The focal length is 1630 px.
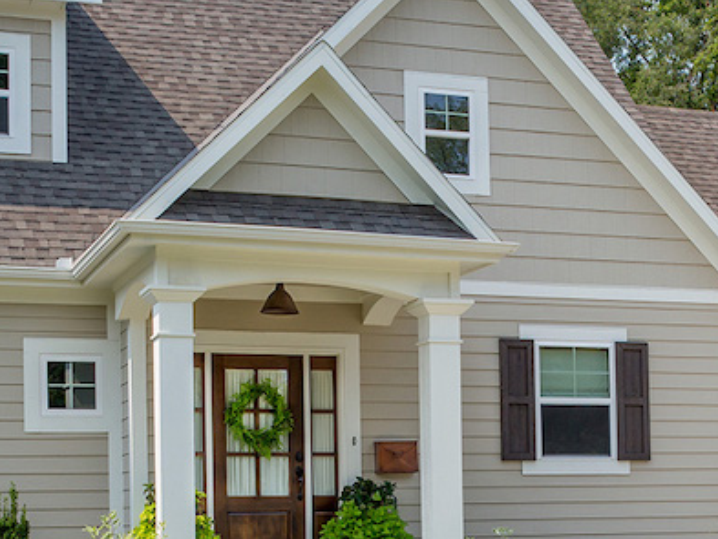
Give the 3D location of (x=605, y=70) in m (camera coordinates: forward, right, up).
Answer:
(16.93, 2.57, 2.07)

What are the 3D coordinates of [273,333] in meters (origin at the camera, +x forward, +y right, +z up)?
(14.27, -0.75, -0.56)

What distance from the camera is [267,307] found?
13.7 m

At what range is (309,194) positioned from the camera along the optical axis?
13.1m

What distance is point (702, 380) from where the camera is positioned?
15286 millimetres

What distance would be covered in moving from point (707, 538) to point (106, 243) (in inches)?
252

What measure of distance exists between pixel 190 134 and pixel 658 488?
551cm

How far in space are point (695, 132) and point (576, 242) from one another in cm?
513

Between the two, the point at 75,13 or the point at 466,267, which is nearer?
the point at 466,267

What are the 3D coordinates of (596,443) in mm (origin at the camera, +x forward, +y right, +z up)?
(14931, 2191, -1601)

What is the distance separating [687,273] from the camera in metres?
15.3

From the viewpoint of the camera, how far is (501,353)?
48.3 feet

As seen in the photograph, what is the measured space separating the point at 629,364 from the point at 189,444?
15.5 feet

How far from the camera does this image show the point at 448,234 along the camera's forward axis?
13010 millimetres

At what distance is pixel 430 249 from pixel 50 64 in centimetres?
440

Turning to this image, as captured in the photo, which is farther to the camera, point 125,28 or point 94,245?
point 125,28

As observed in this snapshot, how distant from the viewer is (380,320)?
14.4 m

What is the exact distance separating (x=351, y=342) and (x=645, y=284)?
9.49ft

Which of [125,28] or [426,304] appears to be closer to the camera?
[426,304]

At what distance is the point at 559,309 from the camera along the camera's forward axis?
15.0 metres

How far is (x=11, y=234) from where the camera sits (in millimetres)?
14054
